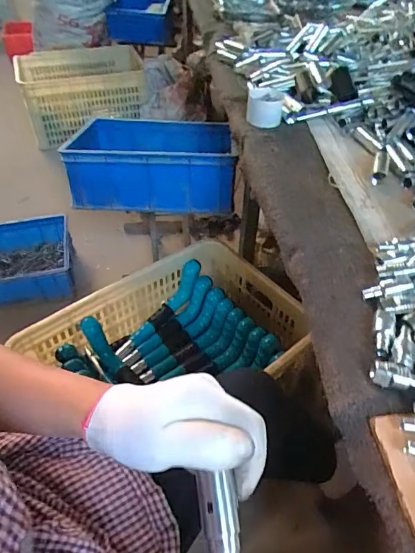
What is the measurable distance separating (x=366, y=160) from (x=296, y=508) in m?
0.682

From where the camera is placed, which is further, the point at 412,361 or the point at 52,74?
the point at 52,74

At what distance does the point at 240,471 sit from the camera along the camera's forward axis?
0.845ft

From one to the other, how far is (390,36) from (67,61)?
129.6 centimetres

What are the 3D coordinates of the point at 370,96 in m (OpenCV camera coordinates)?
(0.304, -0.336, 0.770)

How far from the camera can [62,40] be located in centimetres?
182.2

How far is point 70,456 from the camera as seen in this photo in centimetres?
45.7

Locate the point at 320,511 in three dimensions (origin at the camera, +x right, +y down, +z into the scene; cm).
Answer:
(22.6, 47.1, 82.6)

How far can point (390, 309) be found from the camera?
1.456 feet

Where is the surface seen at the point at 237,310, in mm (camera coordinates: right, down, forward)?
(65, 74, 904)

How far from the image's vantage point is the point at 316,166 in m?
0.680

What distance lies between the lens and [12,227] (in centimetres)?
124.4

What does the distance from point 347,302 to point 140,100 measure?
55.62 inches

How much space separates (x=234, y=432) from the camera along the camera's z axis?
0.257 metres

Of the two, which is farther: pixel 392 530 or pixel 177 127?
pixel 177 127

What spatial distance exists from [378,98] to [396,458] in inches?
25.75

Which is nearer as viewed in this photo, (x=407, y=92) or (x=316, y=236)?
(x=316, y=236)

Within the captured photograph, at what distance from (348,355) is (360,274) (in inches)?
4.80

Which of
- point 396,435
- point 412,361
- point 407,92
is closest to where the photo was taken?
point 396,435

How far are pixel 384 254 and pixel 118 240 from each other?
105.6 cm

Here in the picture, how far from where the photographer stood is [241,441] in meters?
0.252

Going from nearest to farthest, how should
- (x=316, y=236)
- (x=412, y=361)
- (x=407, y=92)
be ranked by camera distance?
(x=412, y=361) < (x=316, y=236) < (x=407, y=92)

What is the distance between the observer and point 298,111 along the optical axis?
30.23 inches
